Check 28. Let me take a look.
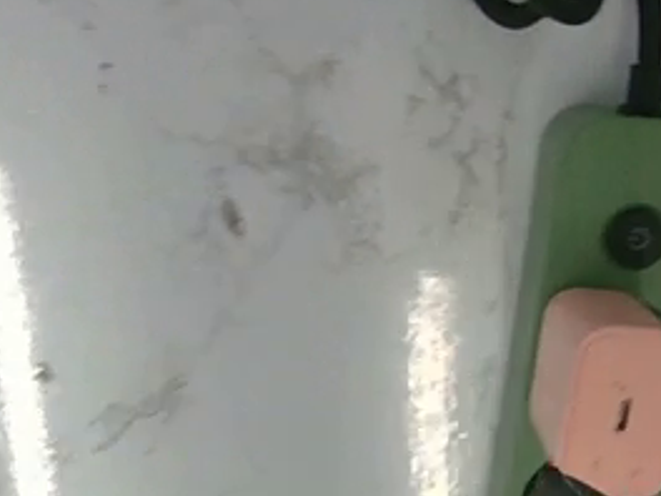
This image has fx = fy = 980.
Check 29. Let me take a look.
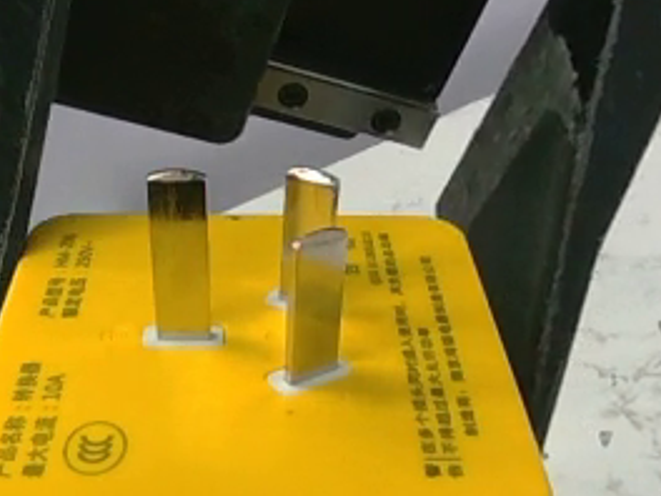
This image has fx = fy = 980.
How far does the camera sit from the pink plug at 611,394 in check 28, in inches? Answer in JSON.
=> {"answer_in": 9.0}
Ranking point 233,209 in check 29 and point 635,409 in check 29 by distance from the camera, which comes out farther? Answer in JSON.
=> {"answer": "point 233,209 in check 29"}
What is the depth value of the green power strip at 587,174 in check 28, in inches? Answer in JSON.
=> {"answer_in": 10.4}
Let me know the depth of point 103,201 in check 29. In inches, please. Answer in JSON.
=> {"answer_in": 33.2}
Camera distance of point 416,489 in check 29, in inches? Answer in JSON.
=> {"answer_in": 3.6}
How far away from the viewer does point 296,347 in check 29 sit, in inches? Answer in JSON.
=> {"answer_in": 4.0}
